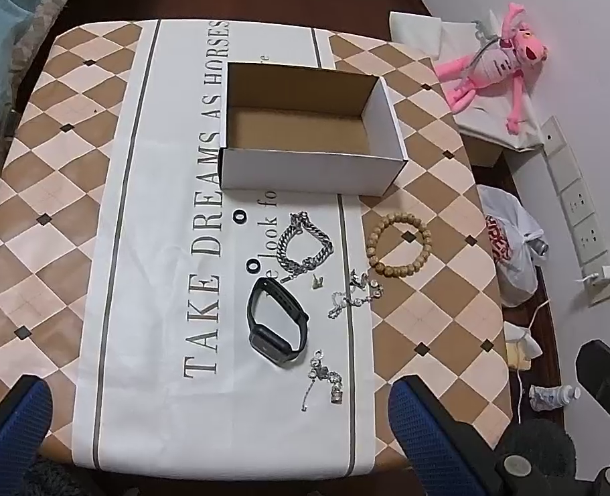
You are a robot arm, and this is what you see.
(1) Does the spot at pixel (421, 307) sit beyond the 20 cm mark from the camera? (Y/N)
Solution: Y
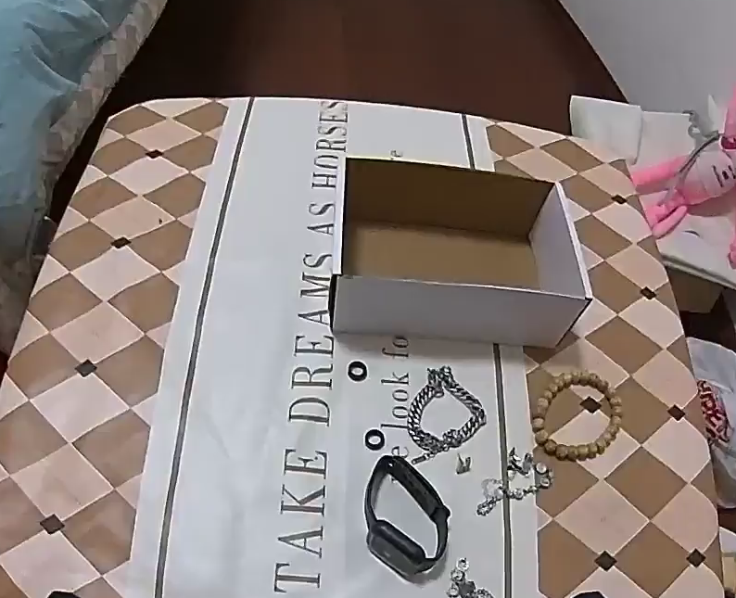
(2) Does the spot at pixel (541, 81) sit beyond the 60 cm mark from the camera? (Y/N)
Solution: Y
